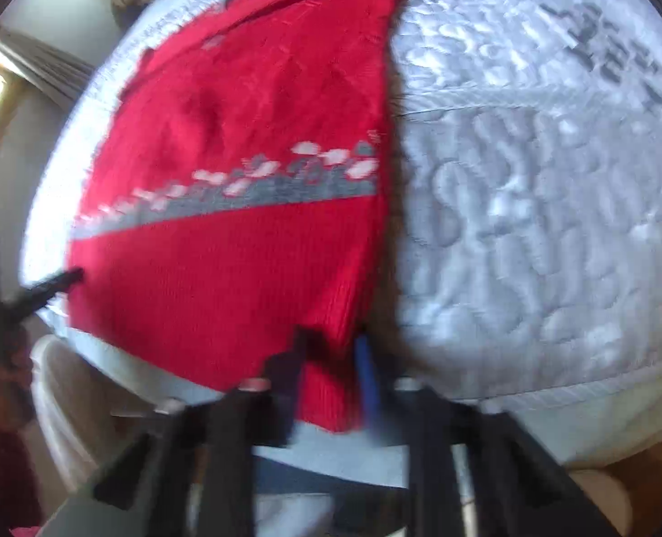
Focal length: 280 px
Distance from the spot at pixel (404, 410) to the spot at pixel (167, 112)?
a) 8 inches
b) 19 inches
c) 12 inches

c

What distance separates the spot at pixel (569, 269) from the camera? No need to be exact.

4 inches

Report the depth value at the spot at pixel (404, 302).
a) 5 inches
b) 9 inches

a

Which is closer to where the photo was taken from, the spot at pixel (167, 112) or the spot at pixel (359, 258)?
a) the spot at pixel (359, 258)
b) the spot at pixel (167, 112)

a

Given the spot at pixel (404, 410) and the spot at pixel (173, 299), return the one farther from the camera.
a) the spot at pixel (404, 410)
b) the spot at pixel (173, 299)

b

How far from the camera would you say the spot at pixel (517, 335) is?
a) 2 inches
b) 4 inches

b

